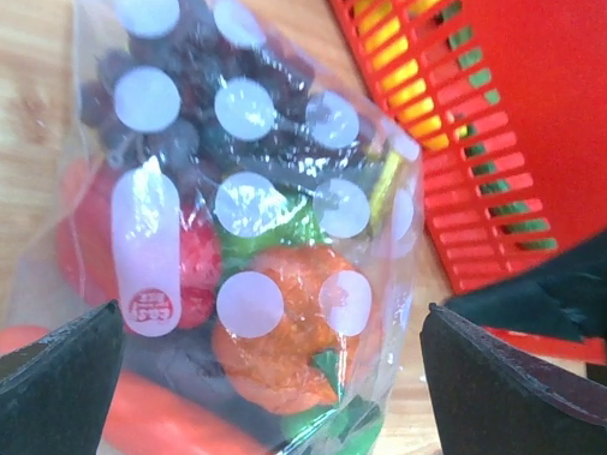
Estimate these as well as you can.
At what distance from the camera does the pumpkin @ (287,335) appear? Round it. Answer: Relative to the camera, the pumpkin @ (287,335) sits at a depth of 21 centimeters.
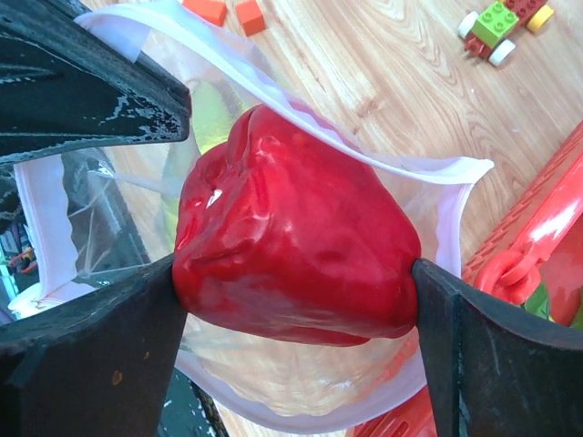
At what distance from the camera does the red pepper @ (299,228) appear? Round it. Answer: Relative to the camera, the red pepper @ (299,228) sits at a depth of 11 centimeters.
